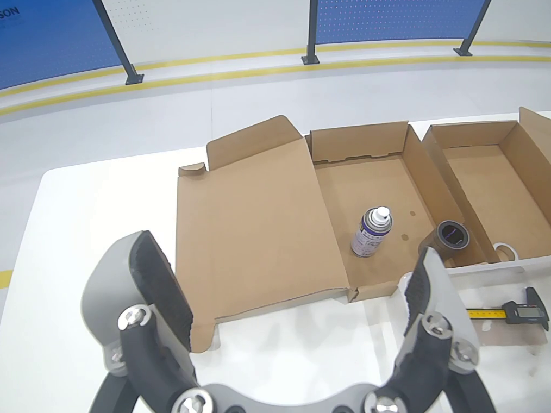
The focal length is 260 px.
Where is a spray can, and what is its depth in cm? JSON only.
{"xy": [370, 233], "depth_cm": 38.3}
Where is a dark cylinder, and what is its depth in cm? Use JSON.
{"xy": [450, 239], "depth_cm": 41.1}
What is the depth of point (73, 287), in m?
0.429
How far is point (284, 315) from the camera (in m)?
0.410
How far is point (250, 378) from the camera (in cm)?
36.8
